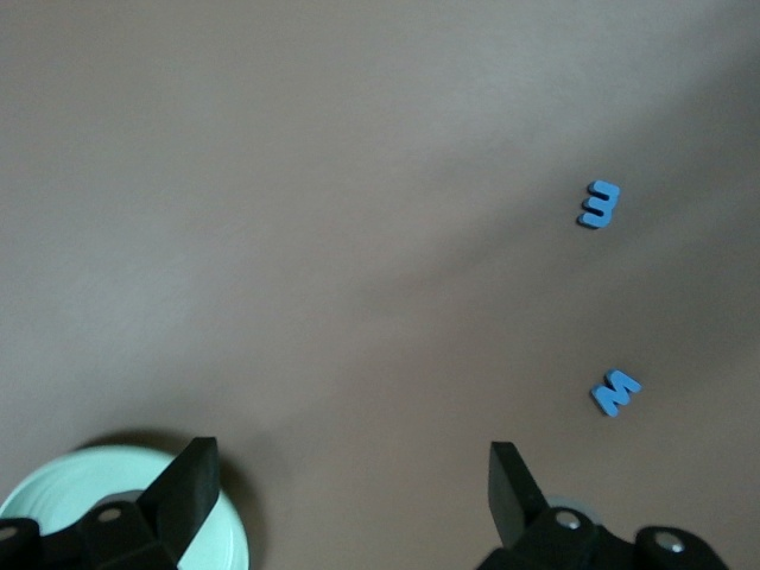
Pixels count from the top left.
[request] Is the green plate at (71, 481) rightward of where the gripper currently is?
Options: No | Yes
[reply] No
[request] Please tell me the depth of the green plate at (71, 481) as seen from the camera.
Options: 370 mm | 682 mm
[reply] 370 mm
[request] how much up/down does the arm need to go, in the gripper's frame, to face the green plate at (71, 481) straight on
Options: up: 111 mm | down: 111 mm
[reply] down: 111 mm
